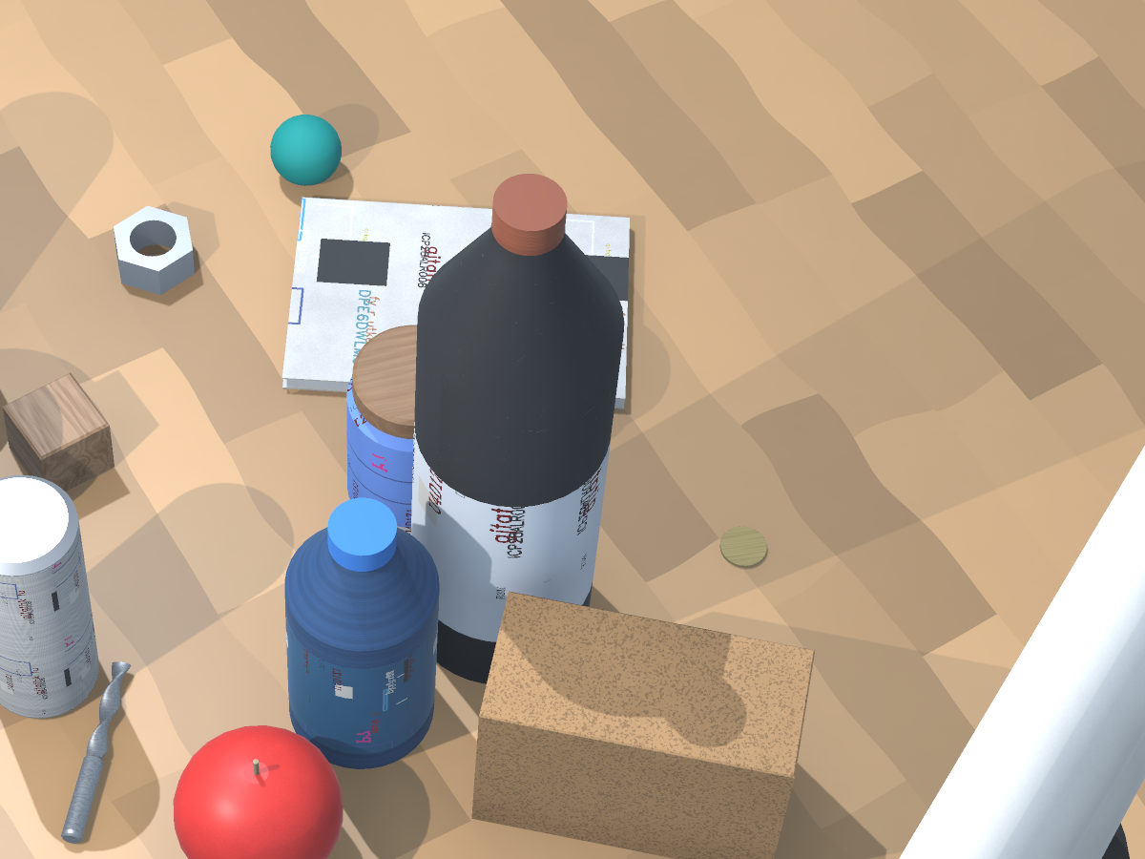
the ball measured width - 0.04 m
farther of the ball and the box at (638, 732) - The ball
the can camera depth - 1.28 m
